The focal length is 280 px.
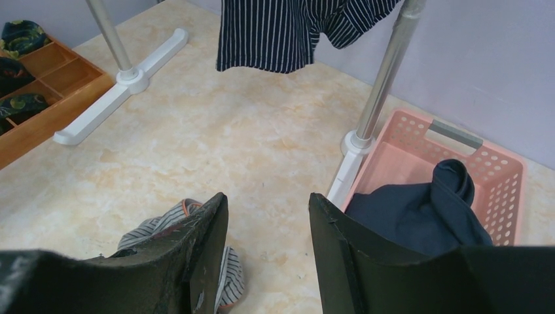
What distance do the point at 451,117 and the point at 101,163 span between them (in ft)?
2.190

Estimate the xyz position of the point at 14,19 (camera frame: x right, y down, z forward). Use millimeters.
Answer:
(-555, -294, 592)

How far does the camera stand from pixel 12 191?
1.486ft

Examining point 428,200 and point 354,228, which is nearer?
point 354,228

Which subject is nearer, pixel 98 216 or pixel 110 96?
pixel 98 216

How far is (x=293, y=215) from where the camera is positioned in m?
0.448

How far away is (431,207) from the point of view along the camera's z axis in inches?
15.36

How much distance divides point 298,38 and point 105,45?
0.564 meters

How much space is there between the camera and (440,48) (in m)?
0.495

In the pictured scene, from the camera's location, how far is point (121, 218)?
1.428ft

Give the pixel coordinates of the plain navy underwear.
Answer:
[419,216]

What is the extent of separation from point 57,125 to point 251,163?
365 millimetres

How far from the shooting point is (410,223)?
0.370 metres

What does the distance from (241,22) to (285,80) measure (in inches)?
13.22

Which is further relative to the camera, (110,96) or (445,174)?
(110,96)

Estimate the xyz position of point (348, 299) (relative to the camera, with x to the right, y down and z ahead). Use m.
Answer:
(0.019, 0.037, 0.074)

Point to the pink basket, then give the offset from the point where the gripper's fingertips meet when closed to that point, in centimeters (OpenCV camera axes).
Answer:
[504,189], offset (35.2, 2.6, 28.0)

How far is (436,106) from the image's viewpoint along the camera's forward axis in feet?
1.871

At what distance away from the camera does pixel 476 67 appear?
482 millimetres
